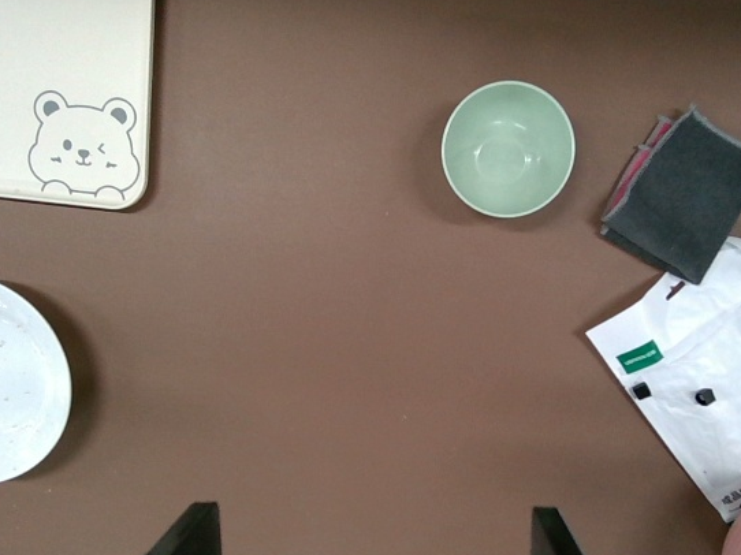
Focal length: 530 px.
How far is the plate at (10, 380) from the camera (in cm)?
56.0
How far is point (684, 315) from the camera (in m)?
0.536
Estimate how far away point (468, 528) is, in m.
0.584
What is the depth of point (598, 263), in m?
0.541
